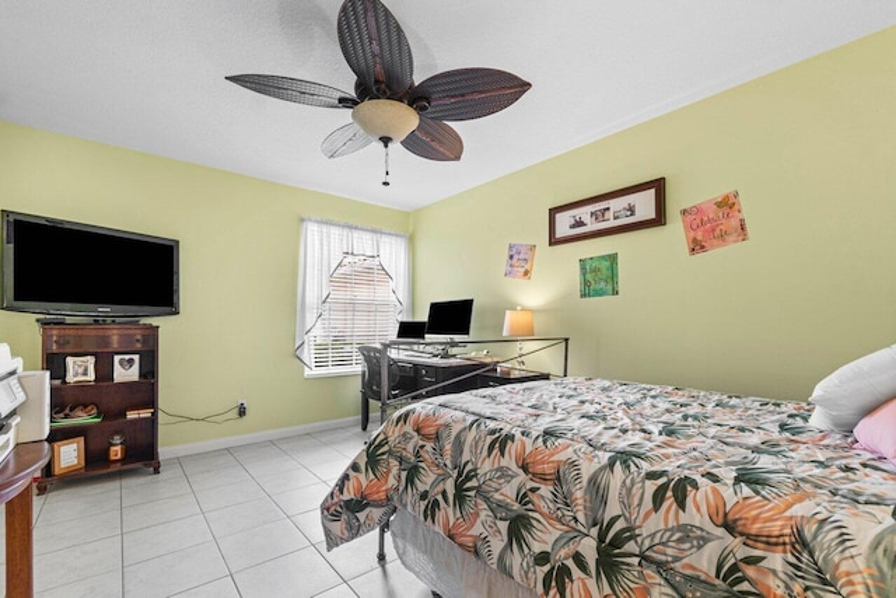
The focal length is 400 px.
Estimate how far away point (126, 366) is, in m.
2.797
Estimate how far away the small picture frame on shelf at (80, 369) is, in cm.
263.3
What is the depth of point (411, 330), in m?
4.023
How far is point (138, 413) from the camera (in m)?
2.811
